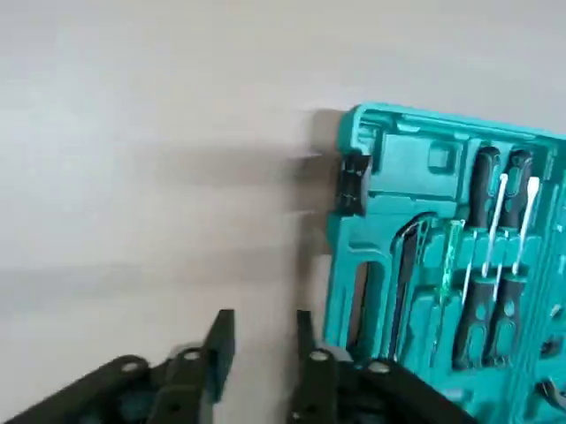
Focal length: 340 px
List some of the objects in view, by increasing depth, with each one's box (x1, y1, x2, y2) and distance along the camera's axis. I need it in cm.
1. green voltage tester screwdriver: [430, 219, 465, 367]; 32.5 cm
2. teal plastic tool case: [324, 103, 566, 424]; 32.6 cm
3. green voltage tester screwdriver: [486, 150, 539, 363]; 34.0 cm
4. black handled screwdriver: [453, 147, 507, 367]; 35.1 cm

